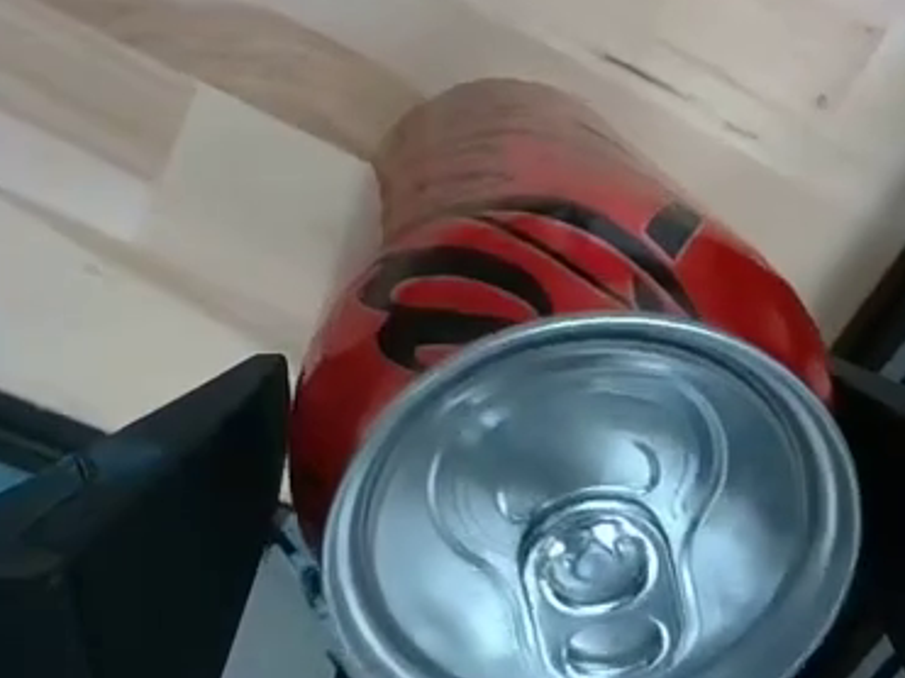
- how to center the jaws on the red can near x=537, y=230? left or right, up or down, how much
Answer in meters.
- left by 0.005 meters and up by 0.029 meters
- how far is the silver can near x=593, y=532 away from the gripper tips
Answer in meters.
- 0.033 meters
